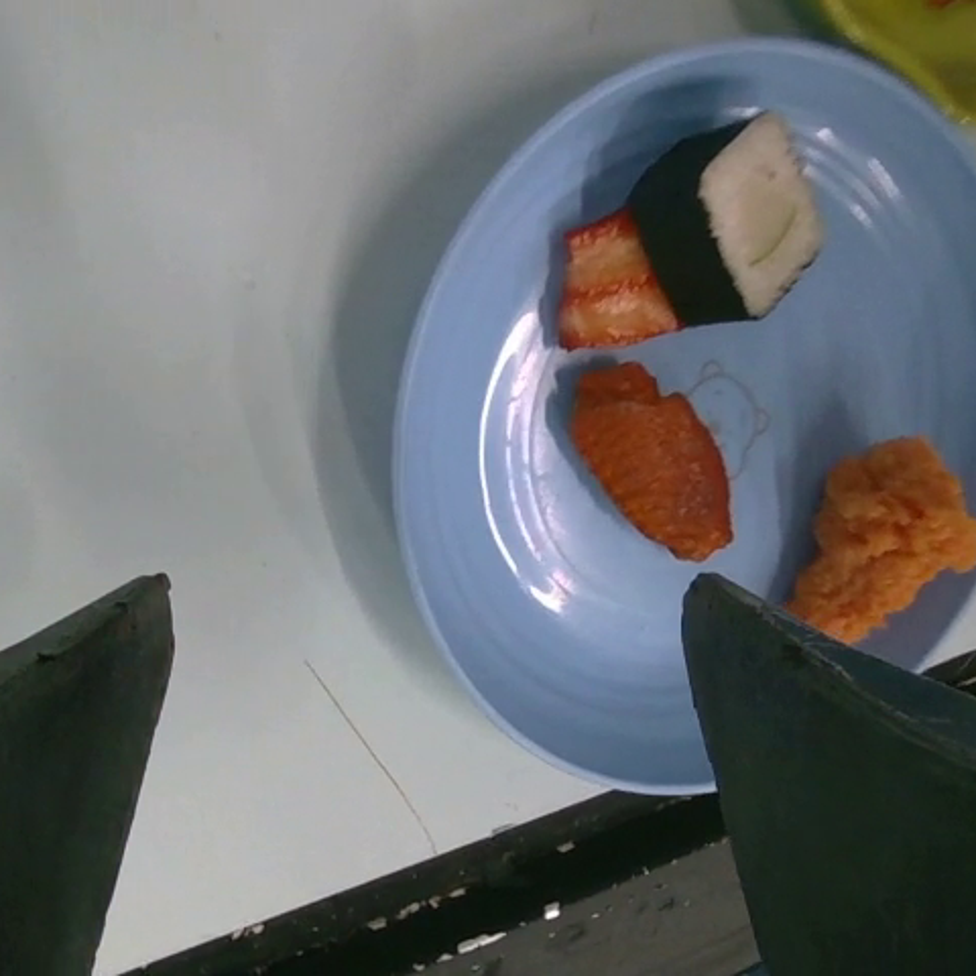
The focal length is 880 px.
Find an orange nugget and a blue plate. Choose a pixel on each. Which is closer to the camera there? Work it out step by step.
Orange nugget: at (641, 436), depth ~ 22.8 cm
Blue plate: at (887, 354), depth ~ 27.1 cm
Depths: 22.8 < 27.1
Closer: orange nugget
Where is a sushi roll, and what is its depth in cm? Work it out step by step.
Position in the image: (724, 208)
Opposite edges: (695, 137), (765, 315)
Size in the image = sqrt((765 - 695)**2 + (315 - 137)**2) = 191 px
Real size ~ 4.7 cm
Depth = focal length * real size / size in the image = 880 * 4.7 / 191 = 21.7 cm
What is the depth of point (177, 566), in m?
0.22
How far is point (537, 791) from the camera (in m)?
0.26
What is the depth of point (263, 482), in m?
0.22
